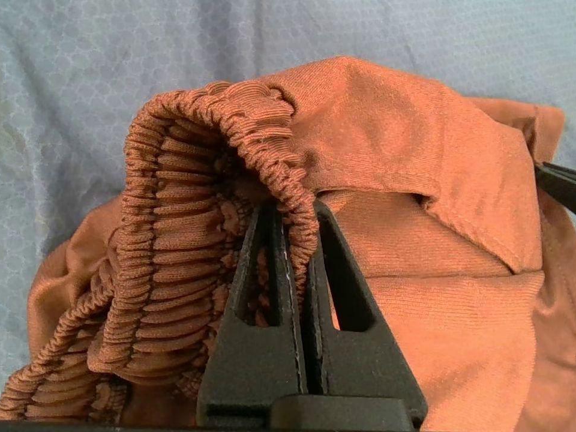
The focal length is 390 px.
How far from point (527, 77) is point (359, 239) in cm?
30.5

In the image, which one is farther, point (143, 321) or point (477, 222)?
point (477, 222)

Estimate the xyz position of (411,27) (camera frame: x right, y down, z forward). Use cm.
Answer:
(9.5, -14.5, 30.8)

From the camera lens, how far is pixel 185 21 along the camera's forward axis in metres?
0.22

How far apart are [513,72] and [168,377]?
393mm

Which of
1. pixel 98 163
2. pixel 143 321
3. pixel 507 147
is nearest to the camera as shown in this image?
pixel 143 321

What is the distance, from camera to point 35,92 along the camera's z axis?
170 mm

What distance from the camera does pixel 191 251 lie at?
0.13 metres

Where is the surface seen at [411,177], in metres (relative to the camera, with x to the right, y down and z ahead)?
(0.061, -0.019, 0.199)

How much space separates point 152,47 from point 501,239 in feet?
0.76

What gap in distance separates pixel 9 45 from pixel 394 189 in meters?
0.19

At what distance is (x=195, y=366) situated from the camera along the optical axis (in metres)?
0.14

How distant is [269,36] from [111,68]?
0.330ft

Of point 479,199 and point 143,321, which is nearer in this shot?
point 143,321

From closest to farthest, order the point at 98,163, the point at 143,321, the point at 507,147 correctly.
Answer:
the point at 143,321 → the point at 98,163 → the point at 507,147

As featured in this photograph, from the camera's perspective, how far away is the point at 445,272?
218mm

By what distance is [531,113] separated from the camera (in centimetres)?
32.4

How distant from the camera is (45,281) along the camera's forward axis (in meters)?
0.14

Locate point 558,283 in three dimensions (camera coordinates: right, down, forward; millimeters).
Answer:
(208, 52, 315)

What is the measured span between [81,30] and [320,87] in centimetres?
12.4

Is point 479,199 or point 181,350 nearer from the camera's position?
point 181,350

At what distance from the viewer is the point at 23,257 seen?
0.548 ft

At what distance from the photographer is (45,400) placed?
0.441 feet
